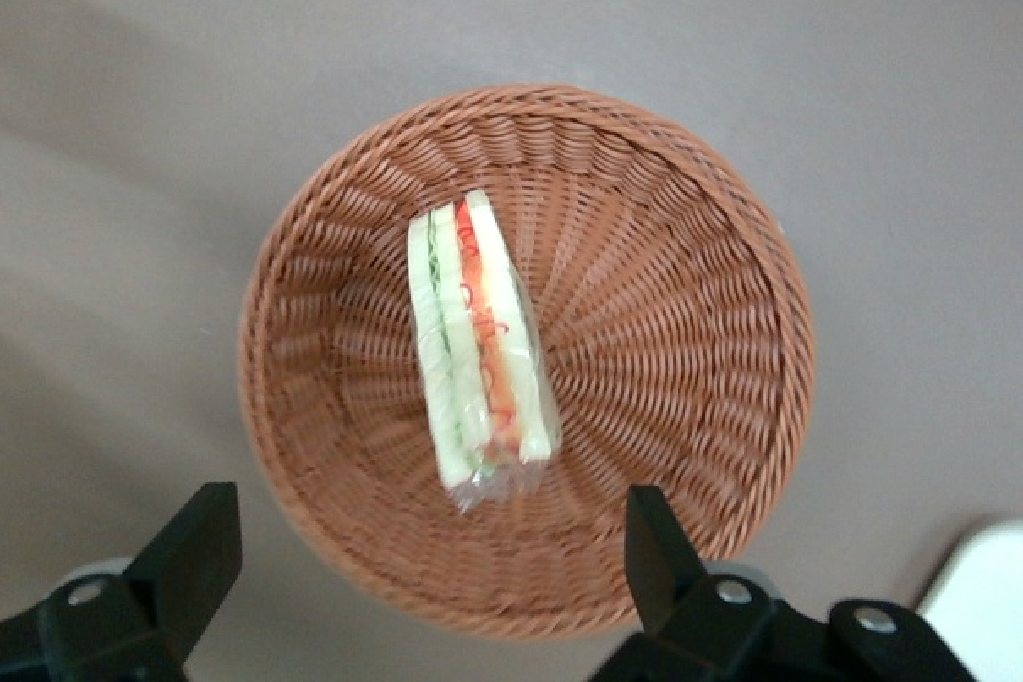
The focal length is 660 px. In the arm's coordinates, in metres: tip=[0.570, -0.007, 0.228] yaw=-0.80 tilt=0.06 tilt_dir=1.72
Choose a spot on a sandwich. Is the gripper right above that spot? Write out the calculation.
Sandwich: pixel (477, 354)
Going straight down, the gripper lands at: (471, 370)
Offset right in the picture ≈ 0.002 m
Offset up in the picture ≈ 0.005 m
Picture right, in the arm's axes = (cos(yaw), sin(yaw)) = (cos(-0.80), sin(-0.80)) = (0.697, -0.717)
Picture up, in the arm's axes = (-sin(yaw), cos(yaw)) = (0.717, 0.697)
Move = offset right × picture right + offset up × picture up = 0.002 × (0.697, -0.717) + 0.005 × (0.717, 0.697) = (0.005, 0.002) m
Target = tip + move = (0.570, -0.007) + (0.005, 0.002) = (0.575, -0.005) m
Length of the move = √(0.005² + 0.002²) = 0.005 m
Lined up (within 0.02 m)? 0.005 < 0.02, so yes
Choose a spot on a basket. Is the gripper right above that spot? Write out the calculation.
Basket: pixel (670, 379)
Going straight down, the gripper lands at: (471, 370)
Offset right in the picture ≈ 0.105 m
Offset up in the picture ≈ -0.030 m
Picture right, in the arm's axes = (cos(yaw), sin(yaw)) = (cos(-0.80), sin(-0.80)) = (0.697, -0.717)
Picture up, in the arm's axes = (-sin(yaw), cos(yaw)) = (0.717, 0.697)
Move = offset right × picture right + offset up × picture up = 0.105 × (0.697, -0.717) + (-0.030) × (0.717, 0.697) = (0.052, -0.096) m
Target = tip + move = (0.570, -0.007) + (0.052, -0.096) = (0.622, -0.103) m
Length of the move = √(0.052² + (-0.096)²) = 0.109 m
Lined up (within 0.02 m)? 0.109 ≥ 0.02, so no
